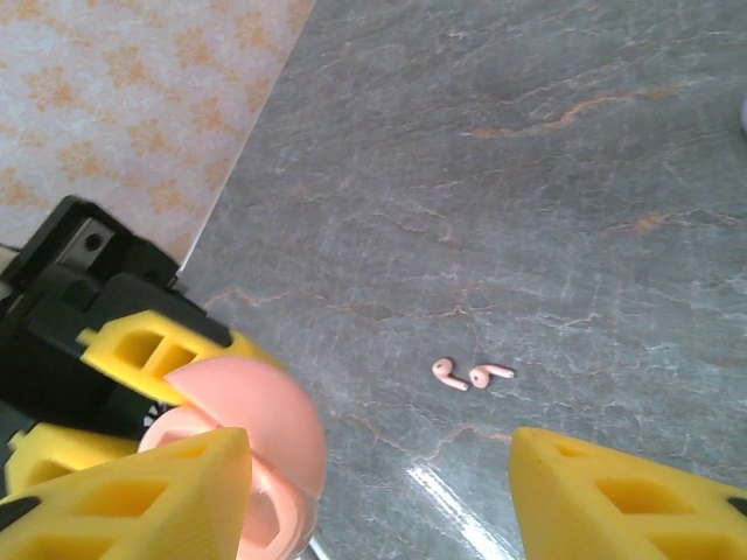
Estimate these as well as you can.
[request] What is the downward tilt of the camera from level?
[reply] 48 degrees
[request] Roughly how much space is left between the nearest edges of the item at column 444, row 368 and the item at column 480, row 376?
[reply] 0.9 centimetres
